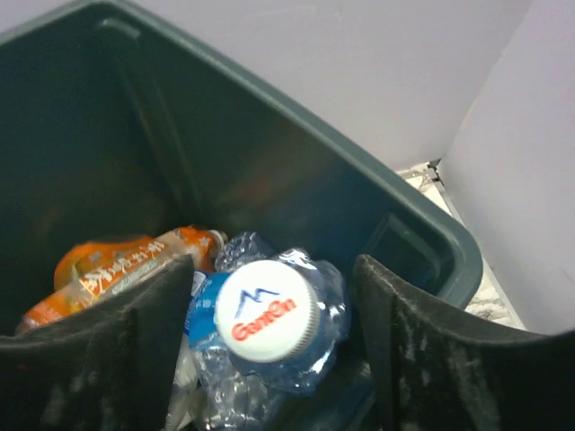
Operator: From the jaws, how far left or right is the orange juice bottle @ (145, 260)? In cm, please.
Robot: left: 13.7 centimetres
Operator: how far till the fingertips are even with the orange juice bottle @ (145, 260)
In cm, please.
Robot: 11.1 centimetres
